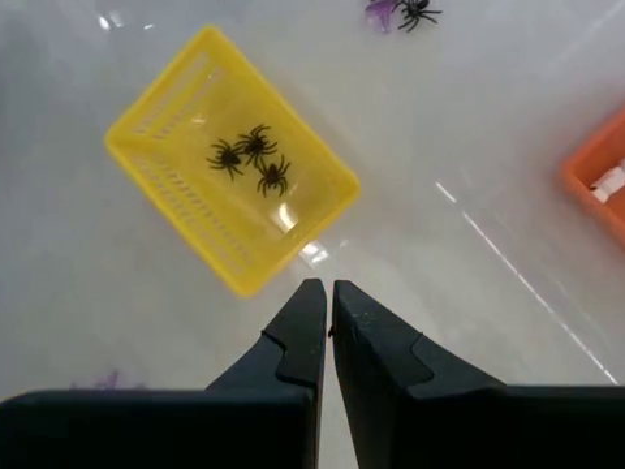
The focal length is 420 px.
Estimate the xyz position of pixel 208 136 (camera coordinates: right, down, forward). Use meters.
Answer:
(-0.083, -0.079, 0.336)

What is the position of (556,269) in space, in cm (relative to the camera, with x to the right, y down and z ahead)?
(18.1, 2.6, 32.0)

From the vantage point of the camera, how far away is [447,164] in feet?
1.053

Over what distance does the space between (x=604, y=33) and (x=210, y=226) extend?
0.313m

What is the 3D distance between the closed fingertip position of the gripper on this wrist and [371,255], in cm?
22.9

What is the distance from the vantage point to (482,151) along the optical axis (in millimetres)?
317

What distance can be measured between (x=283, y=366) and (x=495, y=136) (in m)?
0.301

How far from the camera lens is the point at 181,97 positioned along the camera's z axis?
0.306 m

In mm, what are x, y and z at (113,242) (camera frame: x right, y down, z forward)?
(-172, 7, 360)

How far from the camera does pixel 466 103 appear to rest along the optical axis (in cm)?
31.5

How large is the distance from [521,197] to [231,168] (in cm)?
22.1

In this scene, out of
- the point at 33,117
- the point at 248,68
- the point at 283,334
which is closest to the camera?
the point at 283,334

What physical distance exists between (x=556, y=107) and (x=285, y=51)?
0.203 meters

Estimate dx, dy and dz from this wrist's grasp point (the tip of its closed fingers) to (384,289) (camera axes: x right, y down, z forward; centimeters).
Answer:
(5.0, 2.5, 22.6)

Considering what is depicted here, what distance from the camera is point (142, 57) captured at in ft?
1.117

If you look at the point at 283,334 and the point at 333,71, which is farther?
the point at 333,71

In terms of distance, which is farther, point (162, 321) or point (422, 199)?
point (162, 321)

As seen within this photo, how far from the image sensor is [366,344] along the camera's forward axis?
0.247 ft

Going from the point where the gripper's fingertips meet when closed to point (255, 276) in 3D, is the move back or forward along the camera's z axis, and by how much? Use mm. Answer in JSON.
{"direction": "forward", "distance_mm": 187}

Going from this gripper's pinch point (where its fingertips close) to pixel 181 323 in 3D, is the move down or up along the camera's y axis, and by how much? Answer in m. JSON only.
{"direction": "down", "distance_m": 0.059}

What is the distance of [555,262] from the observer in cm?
31.9

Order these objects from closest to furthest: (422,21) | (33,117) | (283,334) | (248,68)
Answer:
1. (283,334)
2. (248,68)
3. (422,21)
4. (33,117)

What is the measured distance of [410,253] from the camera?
33.1 centimetres

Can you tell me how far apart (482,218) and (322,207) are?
0.120 meters

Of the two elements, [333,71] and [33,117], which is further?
[33,117]

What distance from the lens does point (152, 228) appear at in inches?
13.95

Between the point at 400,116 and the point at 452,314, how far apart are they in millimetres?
157
